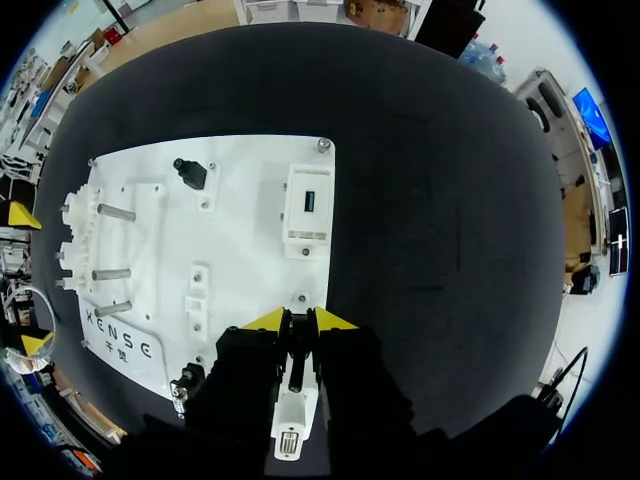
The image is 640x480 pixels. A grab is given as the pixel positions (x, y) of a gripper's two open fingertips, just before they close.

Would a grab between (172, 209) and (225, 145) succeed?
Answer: Yes

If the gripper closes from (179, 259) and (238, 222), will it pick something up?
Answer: No

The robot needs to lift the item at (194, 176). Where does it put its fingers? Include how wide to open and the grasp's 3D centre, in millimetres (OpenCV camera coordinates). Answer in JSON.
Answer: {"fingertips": [[174, 179], [229, 179]], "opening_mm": 48, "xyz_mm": [-77, -39, 132]}

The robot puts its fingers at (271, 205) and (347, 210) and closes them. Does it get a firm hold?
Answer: Yes

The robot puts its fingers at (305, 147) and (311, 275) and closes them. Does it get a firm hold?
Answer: Yes

